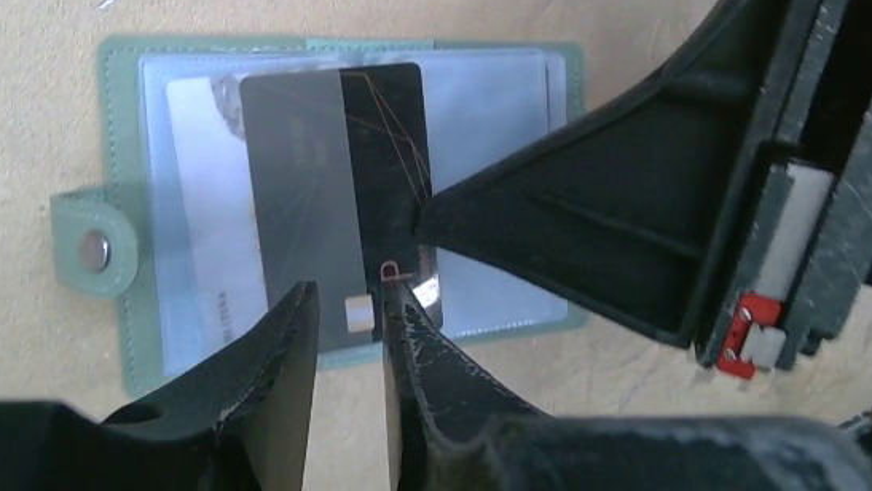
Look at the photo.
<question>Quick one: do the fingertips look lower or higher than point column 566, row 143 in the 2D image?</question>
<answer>Lower.</answer>
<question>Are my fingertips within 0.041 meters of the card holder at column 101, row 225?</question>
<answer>No.</answer>
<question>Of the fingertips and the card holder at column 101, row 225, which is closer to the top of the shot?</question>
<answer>The card holder at column 101, row 225.</answer>
